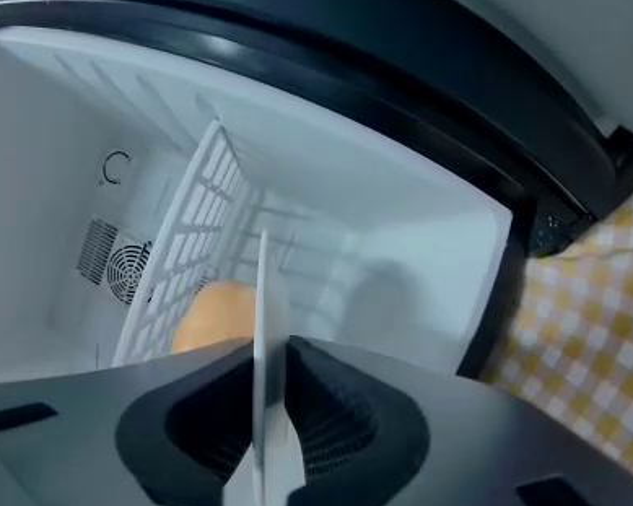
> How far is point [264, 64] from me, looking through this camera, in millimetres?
About 79 mm from the camera.
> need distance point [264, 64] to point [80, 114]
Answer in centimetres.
I'd say 27.0 cm.
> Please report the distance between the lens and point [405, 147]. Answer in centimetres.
10.8 cm, roughly.
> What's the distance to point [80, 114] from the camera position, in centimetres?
Somewhere near 17.2 cm.
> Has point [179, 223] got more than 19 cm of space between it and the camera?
no
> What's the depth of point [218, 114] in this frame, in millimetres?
Roughly 117 mm.
